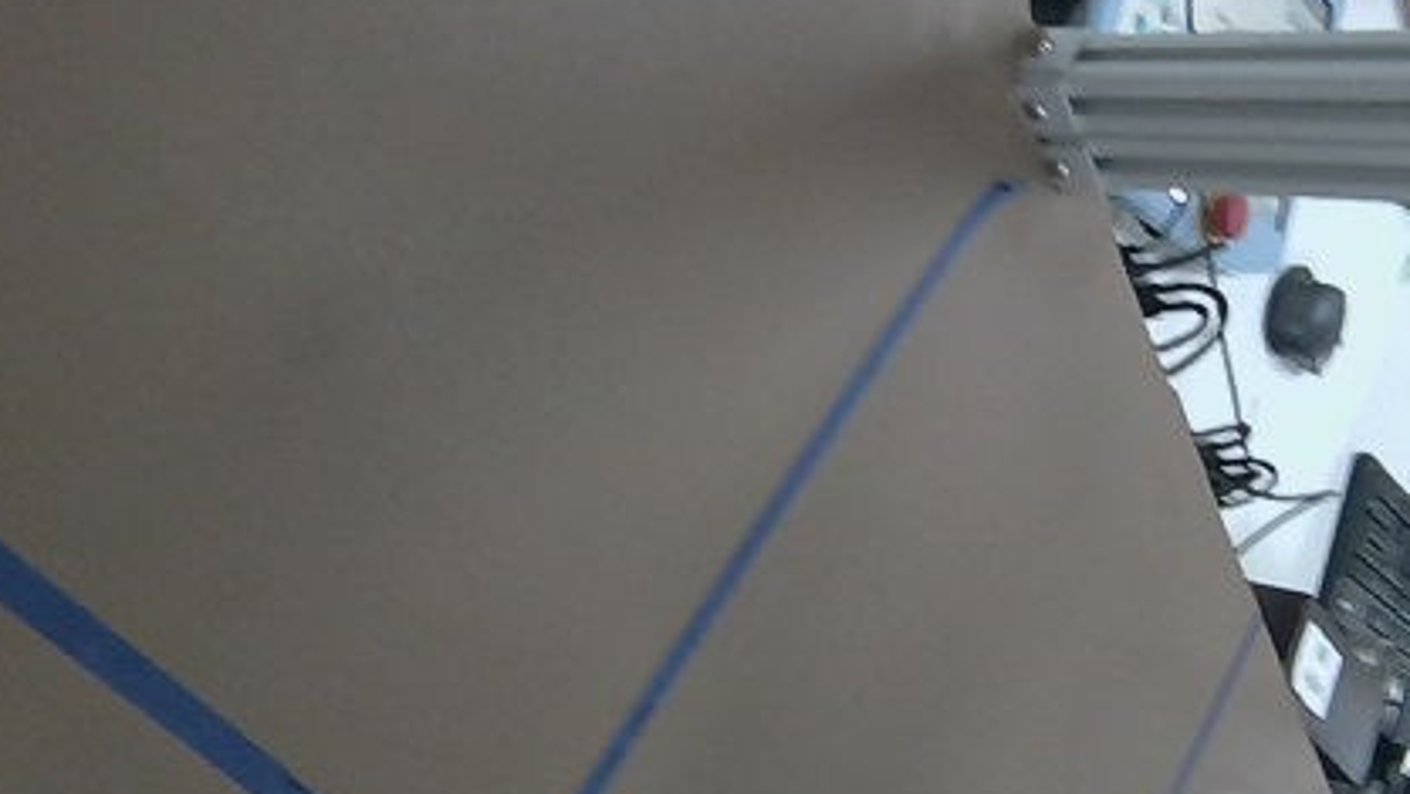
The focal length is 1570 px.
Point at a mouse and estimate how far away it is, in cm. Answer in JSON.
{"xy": [1303, 326], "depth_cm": 112.8}
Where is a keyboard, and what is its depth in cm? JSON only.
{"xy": [1401, 586], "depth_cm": 140.3}
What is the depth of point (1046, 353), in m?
0.69
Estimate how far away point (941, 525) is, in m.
0.64
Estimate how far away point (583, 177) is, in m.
0.46
